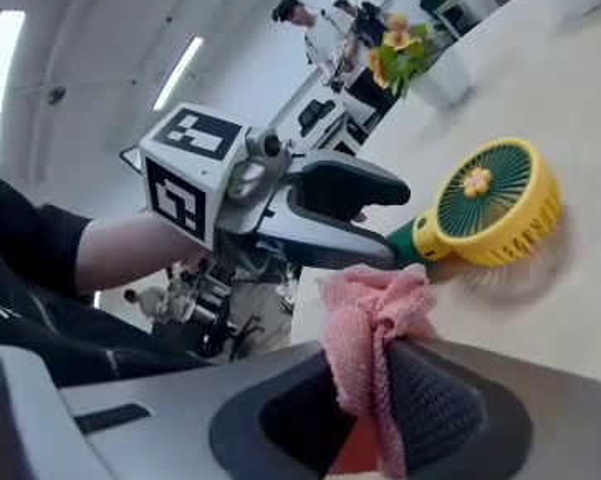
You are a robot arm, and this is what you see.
Depth of the spot at pixel (515,55) minus depth of the pink cloth at (376,313)? Answer: 0.102 metres
What's the distance to the spot at pixel (262,43) from the camera position? Answer: 3.842 metres
Kindly provide the distance between the spot at pixel (401,220) and the pink cloth at (376,313). Answer: 0.180 metres
From the camera, how far is the spot at pixel (257,110)? Answer: 4.501 metres
